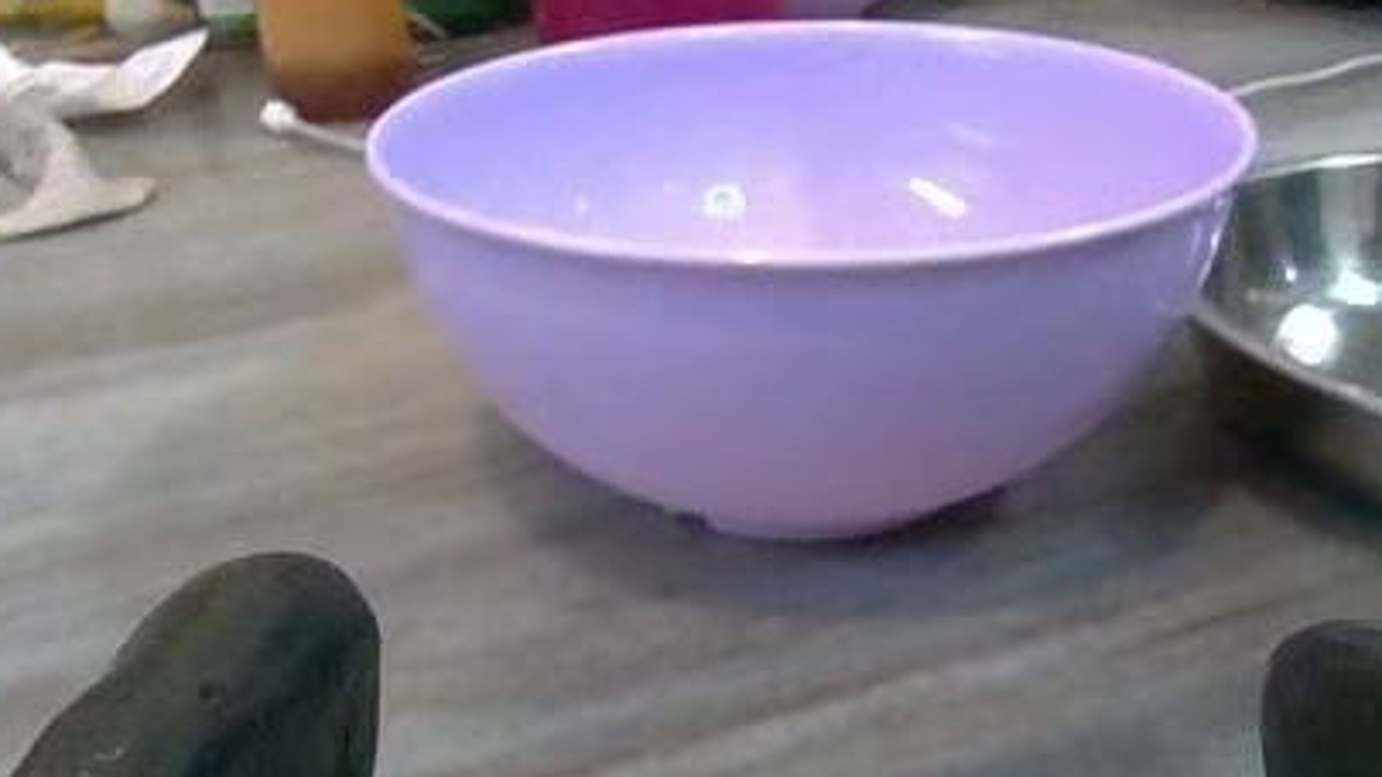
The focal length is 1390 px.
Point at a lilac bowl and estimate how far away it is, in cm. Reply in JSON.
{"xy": [798, 278], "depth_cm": 17.2}
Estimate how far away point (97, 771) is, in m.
0.068
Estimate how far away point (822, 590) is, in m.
0.220
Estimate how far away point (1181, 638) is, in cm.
20.7
